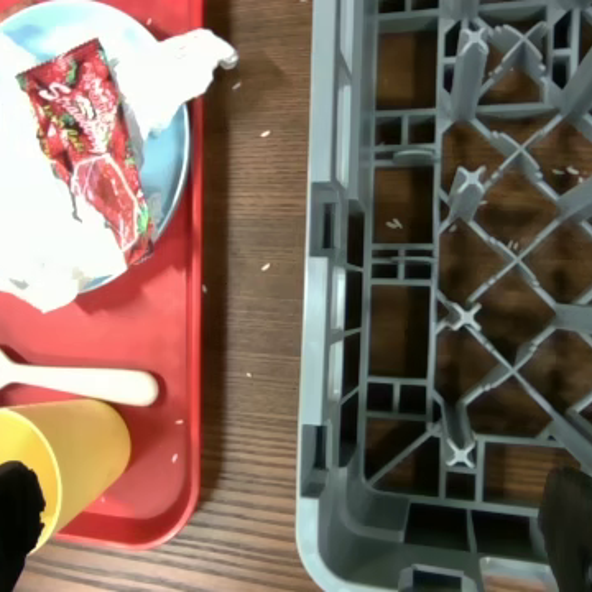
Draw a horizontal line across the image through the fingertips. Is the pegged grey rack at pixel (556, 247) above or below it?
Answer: above
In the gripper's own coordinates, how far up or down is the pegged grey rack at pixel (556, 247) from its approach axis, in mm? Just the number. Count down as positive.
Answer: 22
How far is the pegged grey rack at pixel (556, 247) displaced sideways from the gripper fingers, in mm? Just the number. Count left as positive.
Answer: -139
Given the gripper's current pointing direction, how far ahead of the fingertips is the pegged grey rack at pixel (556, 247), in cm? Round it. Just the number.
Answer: 19
